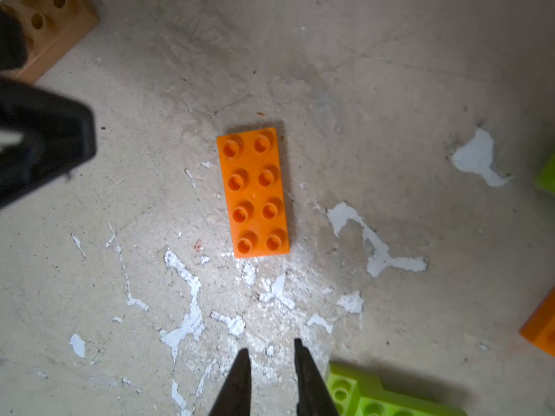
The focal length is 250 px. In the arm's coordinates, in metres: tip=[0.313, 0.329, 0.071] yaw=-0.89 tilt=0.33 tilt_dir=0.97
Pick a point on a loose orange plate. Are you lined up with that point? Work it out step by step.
Loose orange plate: pixel (253, 191)
Spot straight below the gripper: (282, 294)
Gap right in the picture ≈ -0.015 m
Gap up in the picture ≈ 0.059 m
Picture right, in the arm's axes = (cos(yaw), sin(yaw)) = (cos(-0.89), sin(-0.89)) = (0.629, -0.777)
Picture up, in the arm's axes = (-sin(yaw), cos(yaw)) = (0.777, 0.629)
Move = gap right × picture right + gap up × picture up = -0.015 × (0.629, -0.777) + 0.059 × (0.777, 0.629) = (0.036, 0.049) m
Target = tip + move = (0.313, 0.329) + (0.036, 0.049) = (0.349, 0.378) m
Length of the move = √(0.036² + 0.049²) = 0.061 m
Lined up (within 0.02 m)? 0.061 ≥ 0.02, so no
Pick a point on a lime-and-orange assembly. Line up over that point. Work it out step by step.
Lime-and-orange assembly: pixel (401, 414)
Spot straight below the gripper: (282, 294)
Gap right in the picture ≈ 0.067 m
Gap up in the picture ≈ -0.054 m
Picture right, in the arm's axes = (cos(yaw), sin(yaw)) = (cos(-0.89), sin(-0.89)) = (0.629, -0.777)
Picture up, in the arm's axes = (-sin(yaw), cos(yaw)) = (0.777, 0.629)
Move = gap right × picture right + gap up × picture up = 0.067 × (0.629, -0.777) + (-0.054) × (0.777, 0.629) = (0.000, -0.086) m
Target = tip + move = (0.313, 0.329) + (0.000, -0.086) = (0.313, 0.243) m
Length of the move = √(0.000² + (-0.086)²) = 0.086 m
Lined up before the move (within 0.02 m)? 0.086 ≥ 0.02, so no
